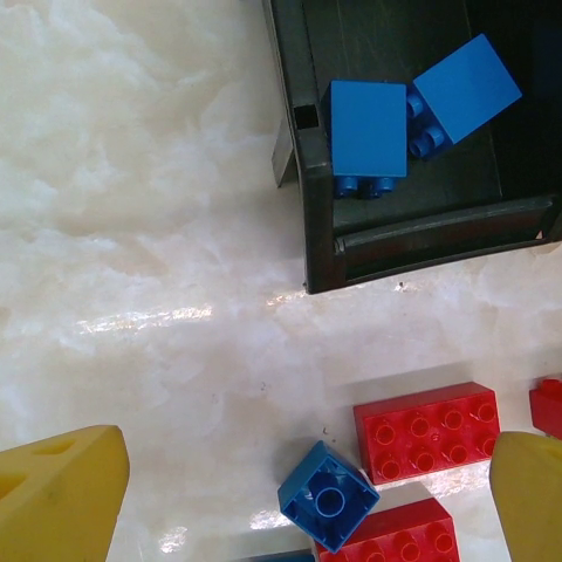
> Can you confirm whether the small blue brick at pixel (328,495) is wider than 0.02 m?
Yes
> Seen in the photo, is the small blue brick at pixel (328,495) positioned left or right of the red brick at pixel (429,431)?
Left
